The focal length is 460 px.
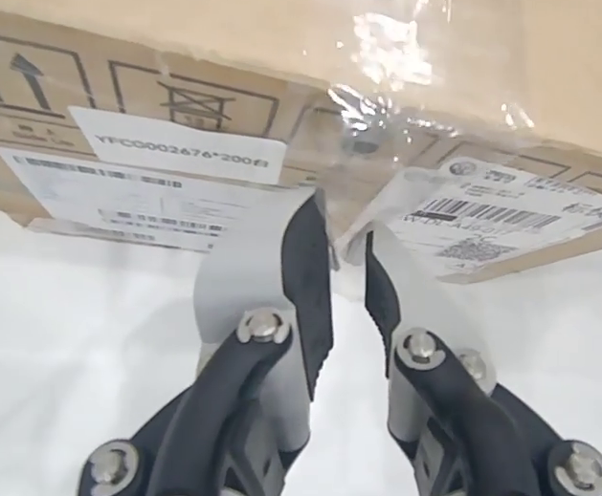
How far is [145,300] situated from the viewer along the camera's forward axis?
0.227 m

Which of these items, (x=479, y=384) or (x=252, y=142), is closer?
(x=479, y=384)

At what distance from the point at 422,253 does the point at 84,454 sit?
0.563ft

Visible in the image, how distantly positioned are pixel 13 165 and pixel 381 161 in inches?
4.35

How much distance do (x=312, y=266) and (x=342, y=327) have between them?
139 millimetres

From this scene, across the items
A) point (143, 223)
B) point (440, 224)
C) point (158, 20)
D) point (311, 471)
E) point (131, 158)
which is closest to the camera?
point (158, 20)

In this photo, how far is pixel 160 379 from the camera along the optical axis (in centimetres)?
22.1

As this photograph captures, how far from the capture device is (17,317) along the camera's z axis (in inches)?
8.39

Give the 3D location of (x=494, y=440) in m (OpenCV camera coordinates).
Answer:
(0.031, 0.031, 0.071)

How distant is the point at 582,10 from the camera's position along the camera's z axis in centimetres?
10.9

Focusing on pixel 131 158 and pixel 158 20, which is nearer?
pixel 158 20

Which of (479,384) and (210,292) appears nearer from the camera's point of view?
(479,384)

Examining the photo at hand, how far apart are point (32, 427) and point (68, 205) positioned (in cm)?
10.1

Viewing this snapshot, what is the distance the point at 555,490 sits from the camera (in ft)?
0.217

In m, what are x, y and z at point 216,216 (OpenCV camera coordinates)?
(-0.031, -0.012, 0.175)

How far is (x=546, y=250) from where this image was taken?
18.0 cm

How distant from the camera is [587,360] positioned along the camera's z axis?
277 mm

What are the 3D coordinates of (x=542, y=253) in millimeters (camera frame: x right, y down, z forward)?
(102, 3, 186)

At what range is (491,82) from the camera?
0.099 meters

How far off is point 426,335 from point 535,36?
77 millimetres

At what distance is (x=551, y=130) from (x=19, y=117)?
126mm

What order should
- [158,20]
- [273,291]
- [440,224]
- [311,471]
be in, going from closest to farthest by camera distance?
[158,20], [273,291], [440,224], [311,471]

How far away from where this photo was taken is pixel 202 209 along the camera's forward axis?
170 mm
